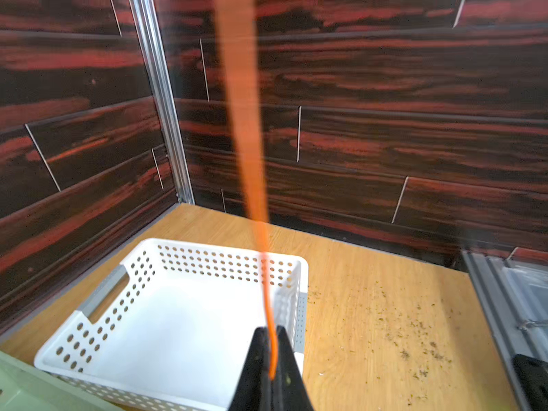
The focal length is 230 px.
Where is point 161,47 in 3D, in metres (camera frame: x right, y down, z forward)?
(-0.258, -0.338, 0.525)

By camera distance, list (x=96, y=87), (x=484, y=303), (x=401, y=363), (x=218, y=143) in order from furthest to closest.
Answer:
(x=218, y=143), (x=96, y=87), (x=484, y=303), (x=401, y=363)

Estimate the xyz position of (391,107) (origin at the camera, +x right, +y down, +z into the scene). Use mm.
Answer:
(209, -163, 418)

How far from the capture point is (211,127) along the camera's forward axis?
0.580 meters

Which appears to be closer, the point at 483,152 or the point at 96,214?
the point at 483,152

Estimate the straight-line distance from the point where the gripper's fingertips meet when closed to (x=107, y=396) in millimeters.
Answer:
273

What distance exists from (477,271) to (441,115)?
29.1cm

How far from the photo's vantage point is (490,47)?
34.2 cm

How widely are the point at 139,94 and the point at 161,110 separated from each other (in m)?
0.060

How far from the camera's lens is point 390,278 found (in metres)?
0.443

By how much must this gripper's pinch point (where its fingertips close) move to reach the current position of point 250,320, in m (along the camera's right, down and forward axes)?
(-0.035, 0.122, 0.278)

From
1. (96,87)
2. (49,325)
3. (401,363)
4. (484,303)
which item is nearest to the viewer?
(401,363)

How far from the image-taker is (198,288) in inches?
16.42

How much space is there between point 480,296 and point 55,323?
72.7 cm

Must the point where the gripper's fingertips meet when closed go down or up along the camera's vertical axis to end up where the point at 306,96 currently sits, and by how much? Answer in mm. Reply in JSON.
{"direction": "up", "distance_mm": 255}

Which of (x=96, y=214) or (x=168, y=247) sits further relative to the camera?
(x=96, y=214)

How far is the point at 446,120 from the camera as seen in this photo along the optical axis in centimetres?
39.9

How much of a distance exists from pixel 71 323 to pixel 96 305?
0.109 feet

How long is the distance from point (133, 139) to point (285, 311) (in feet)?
1.597

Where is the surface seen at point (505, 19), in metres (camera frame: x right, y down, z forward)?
(0.314, -0.239, 0.325)

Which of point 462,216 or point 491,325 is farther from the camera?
point 462,216

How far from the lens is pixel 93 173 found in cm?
45.8

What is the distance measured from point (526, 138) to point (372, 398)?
0.436m

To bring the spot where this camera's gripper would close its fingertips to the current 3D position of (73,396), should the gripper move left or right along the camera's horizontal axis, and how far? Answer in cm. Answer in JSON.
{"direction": "left", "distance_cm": 19.9}

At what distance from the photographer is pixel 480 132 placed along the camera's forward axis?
1.283ft

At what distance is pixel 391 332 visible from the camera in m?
0.359

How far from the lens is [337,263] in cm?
47.6
